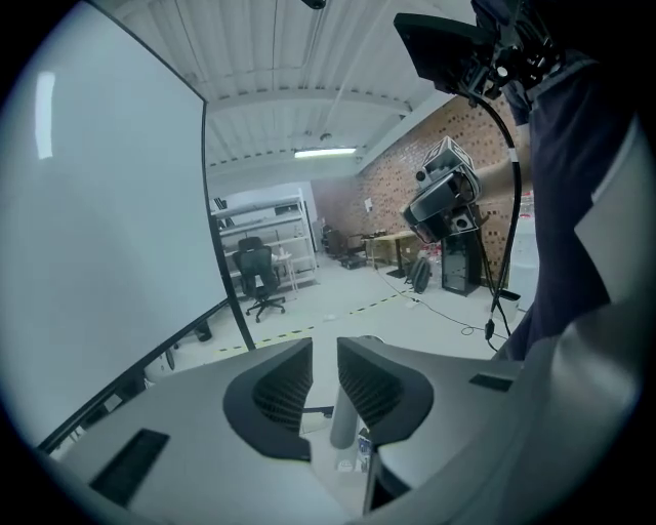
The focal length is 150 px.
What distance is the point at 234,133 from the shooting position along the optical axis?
1908 mm

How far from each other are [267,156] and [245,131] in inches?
34.89

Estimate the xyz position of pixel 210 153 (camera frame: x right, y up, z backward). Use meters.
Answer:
(-2.065, 1.919, -2.152)

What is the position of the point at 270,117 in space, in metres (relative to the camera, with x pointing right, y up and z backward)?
(-0.799, 2.123, -1.797)

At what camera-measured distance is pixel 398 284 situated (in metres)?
2.340

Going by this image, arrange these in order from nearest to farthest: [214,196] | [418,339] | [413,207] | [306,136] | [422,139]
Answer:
[413,207], [418,339], [422,139], [306,136], [214,196]

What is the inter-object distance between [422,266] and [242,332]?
7.031 feet

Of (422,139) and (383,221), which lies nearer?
(422,139)

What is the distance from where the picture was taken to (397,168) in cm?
255.8

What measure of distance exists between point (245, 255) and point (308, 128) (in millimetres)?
2427

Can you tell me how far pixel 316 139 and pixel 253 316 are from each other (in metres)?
3.464

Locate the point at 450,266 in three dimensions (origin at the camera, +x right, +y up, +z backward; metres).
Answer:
(1.600, -0.110, -1.620)

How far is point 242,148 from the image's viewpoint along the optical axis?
2.369 metres

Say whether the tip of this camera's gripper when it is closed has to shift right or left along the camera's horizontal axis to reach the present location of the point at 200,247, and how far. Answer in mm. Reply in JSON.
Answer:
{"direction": "left", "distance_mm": 405}

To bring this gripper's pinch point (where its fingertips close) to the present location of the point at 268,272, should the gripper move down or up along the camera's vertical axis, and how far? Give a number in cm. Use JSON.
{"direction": "down", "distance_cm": 15.1}

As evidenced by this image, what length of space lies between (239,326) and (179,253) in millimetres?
377

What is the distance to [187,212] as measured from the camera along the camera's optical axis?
1.235 ft

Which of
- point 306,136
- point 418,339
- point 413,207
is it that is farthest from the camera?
point 306,136

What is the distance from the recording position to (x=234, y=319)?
6.968ft

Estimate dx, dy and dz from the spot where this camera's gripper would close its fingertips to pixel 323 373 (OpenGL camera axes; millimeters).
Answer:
(-5, -827, -897)

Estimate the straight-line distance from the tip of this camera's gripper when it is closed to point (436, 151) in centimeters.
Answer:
32.2

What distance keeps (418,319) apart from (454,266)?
84.7 centimetres

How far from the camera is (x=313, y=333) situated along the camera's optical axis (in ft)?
5.093

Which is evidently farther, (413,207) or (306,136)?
(306,136)

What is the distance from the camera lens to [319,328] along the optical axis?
162.6 centimetres

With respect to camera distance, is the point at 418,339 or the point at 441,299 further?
the point at 441,299

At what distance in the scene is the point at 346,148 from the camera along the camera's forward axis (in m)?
2.548
